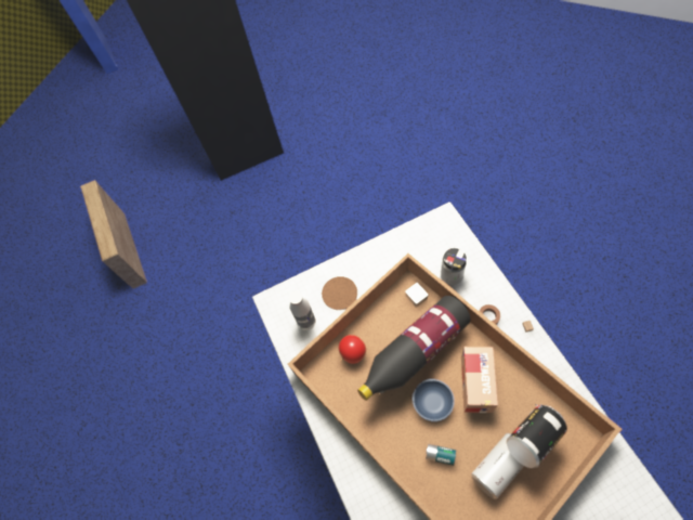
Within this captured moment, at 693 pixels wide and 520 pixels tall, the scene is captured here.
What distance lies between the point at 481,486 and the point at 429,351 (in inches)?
11.53

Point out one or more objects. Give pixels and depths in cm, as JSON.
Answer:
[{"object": "bottle", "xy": [416, 347], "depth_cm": 111.0}, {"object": "can", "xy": [496, 470], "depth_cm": 102.3}, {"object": "jar", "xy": [453, 265], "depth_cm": 121.5}, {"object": "box", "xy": [479, 379], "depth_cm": 109.9}]

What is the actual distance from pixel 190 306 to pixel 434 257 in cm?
121.5

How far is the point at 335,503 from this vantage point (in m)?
1.739

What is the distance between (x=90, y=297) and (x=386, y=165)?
1427 millimetres

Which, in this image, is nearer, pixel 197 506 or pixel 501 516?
pixel 501 516

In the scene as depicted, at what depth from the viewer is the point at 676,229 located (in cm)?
208.8

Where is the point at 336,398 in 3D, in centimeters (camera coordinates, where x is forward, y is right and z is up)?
(119.1, -2.4, -32.2)

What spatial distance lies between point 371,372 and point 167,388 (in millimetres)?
1191

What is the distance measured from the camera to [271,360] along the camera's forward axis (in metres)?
2.002

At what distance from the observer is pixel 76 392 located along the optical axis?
2021 millimetres

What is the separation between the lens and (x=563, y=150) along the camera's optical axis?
2.334 m

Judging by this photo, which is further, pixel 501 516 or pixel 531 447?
pixel 501 516

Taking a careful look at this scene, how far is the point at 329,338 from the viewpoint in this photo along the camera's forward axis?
123.6 cm

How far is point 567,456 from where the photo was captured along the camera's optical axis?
3.546 ft

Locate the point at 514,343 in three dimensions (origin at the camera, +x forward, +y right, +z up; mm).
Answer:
(1135, 378, -188)

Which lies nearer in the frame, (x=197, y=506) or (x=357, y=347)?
(x=357, y=347)

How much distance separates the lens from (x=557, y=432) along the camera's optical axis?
39.13 inches
